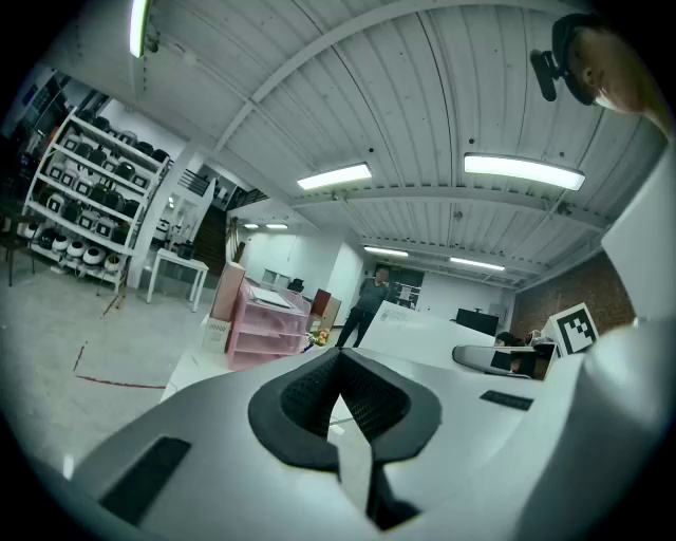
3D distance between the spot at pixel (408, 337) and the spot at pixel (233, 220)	6.80 metres
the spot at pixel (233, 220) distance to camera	5.29 metres
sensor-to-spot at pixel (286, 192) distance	3.44 metres
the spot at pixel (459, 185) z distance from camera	1.68 metres
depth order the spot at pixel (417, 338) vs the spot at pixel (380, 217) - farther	the spot at pixel (380, 217)
